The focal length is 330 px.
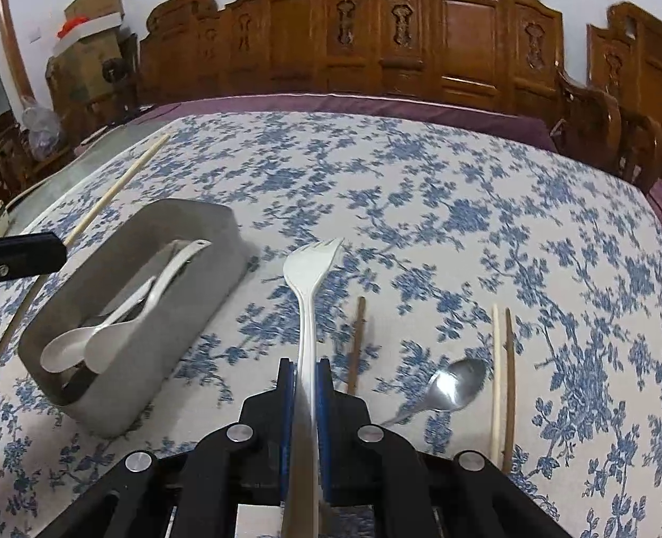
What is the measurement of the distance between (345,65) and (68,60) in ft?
5.327

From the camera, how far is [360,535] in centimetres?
13.2

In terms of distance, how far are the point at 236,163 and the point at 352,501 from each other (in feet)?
1.550

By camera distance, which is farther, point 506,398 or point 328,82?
point 328,82

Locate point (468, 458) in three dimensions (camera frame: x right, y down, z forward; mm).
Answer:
(35, 46, 66)

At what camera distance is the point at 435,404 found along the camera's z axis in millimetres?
186

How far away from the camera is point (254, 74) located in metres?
1.248

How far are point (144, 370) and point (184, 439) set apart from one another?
55 millimetres

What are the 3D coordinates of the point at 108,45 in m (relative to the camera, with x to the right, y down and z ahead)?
(-1.279, -1.387, 1.264)

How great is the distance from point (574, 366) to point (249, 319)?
261mm

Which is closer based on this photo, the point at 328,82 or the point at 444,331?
the point at 444,331

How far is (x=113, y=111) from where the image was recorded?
140.0 centimetres

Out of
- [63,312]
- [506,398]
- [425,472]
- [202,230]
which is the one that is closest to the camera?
[425,472]

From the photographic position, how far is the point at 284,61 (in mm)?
1169

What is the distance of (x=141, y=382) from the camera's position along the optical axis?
0.603 feet

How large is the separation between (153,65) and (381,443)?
2090 millimetres

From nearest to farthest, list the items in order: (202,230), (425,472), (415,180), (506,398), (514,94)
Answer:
(425,472) < (506,398) < (202,230) < (415,180) < (514,94)

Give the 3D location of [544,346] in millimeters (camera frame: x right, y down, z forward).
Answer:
(166, 56, 207)

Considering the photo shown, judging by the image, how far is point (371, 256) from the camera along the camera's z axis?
0.288m

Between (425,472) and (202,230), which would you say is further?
(202,230)

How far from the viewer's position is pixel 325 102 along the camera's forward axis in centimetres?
103.4

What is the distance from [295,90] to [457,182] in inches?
43.21

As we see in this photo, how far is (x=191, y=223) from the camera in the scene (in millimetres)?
304
